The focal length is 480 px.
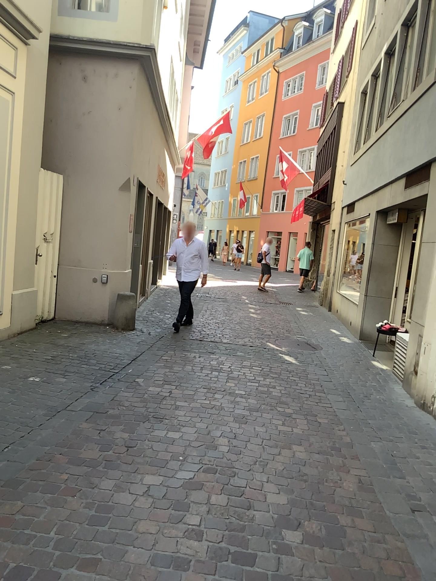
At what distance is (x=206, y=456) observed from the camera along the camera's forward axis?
3.18 m

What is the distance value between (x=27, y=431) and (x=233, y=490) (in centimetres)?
154

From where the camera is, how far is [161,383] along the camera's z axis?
15.4 feet

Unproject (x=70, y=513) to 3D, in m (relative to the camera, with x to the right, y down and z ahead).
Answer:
(-0.74, 1.11, 2.40)

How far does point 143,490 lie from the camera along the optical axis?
2.67 m

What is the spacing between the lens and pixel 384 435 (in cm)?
397

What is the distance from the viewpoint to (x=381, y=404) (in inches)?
190

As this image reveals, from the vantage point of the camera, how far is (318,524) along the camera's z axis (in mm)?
2527

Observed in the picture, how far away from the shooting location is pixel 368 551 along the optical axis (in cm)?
235

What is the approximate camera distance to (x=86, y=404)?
397 centimetres

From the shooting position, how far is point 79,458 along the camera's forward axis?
2996 millimetres

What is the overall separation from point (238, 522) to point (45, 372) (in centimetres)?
286

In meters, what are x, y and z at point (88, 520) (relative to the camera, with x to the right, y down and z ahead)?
(-0.63, 1.13, 2.36)

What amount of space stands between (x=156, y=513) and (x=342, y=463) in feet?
4.82

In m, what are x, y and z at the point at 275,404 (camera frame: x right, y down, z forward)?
(0.51, 1.06, 4.45)
